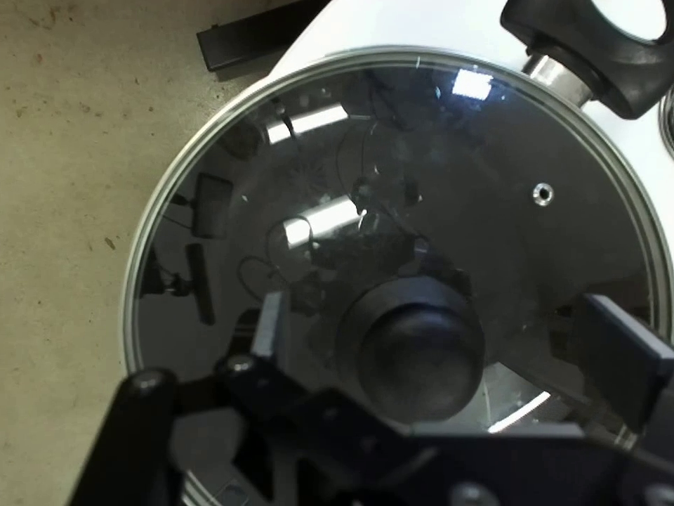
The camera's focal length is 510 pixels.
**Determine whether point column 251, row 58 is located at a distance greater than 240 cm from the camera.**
No

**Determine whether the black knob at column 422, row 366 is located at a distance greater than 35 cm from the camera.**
No

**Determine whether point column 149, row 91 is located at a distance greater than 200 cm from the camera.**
No

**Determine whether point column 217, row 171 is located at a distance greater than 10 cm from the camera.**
Yes

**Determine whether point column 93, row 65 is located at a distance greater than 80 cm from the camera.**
Yes

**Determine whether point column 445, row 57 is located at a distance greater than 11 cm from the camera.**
Yes

